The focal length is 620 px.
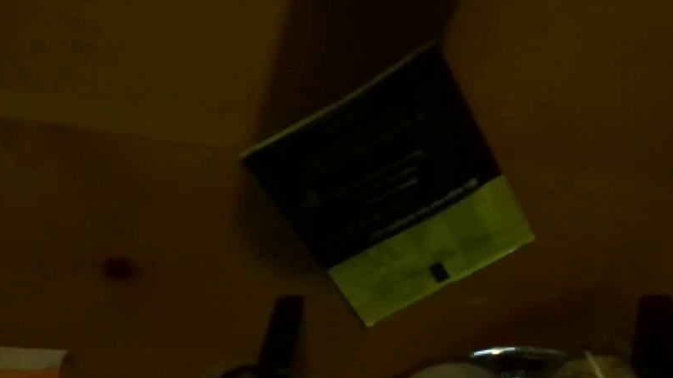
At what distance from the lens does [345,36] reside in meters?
0.175

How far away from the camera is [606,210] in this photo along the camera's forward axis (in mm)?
204

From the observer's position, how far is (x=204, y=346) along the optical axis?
8.53 inches

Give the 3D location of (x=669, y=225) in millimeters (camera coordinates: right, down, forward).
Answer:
(115, 13, 208)

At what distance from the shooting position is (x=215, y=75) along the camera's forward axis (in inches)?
7.02

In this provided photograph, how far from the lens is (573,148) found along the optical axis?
19.4cm

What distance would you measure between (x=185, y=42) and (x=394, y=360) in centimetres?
13.2

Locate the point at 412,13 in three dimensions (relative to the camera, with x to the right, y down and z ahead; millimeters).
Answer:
(21, -48, 174)

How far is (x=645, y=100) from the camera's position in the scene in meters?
0.189

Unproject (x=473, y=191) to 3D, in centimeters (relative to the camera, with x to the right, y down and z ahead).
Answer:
(4.4, 0.1, 19.4)

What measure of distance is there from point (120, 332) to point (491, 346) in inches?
5.24

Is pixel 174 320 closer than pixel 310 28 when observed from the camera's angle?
No

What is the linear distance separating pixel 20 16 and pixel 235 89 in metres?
0.058

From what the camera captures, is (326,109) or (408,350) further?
(408,350)

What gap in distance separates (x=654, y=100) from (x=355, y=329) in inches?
4.84

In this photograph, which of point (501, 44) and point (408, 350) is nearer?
point (501, 44)

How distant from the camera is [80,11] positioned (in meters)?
0.170

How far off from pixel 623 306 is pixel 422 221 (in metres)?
0.088

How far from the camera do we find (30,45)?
173mm

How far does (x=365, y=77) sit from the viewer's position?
180 millimetres

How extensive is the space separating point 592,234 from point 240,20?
0.439ft
